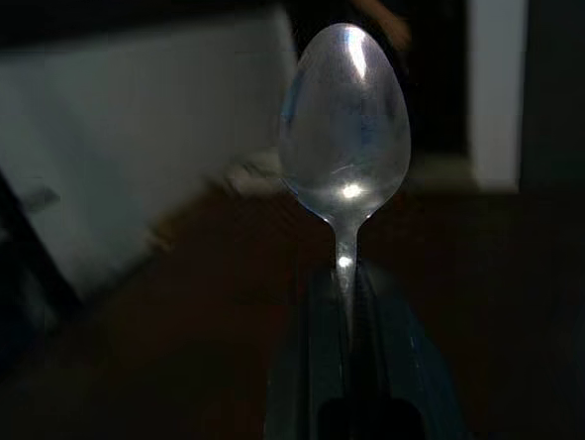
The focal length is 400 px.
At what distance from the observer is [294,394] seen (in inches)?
2.72

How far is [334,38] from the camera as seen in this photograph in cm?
12.3

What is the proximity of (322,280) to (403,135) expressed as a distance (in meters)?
0.058

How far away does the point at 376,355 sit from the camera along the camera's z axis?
2.95 inches

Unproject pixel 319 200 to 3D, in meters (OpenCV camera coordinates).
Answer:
(0.008, -0.006, 0.124)

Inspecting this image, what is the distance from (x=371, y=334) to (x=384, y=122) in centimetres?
6.6

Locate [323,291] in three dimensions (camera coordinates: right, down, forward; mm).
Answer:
(7, 16, 89)

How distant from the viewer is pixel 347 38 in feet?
0.402

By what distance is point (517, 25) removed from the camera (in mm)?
889

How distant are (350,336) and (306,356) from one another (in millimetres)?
18

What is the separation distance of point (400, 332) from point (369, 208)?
52mm

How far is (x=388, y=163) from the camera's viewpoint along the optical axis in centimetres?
12.1

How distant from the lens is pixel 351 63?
11.8cm

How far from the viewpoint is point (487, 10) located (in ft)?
2.963

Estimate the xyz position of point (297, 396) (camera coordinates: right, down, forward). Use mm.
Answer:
(1, 30, 68)

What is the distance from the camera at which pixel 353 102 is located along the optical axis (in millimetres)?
117

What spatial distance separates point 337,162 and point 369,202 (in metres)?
0.016
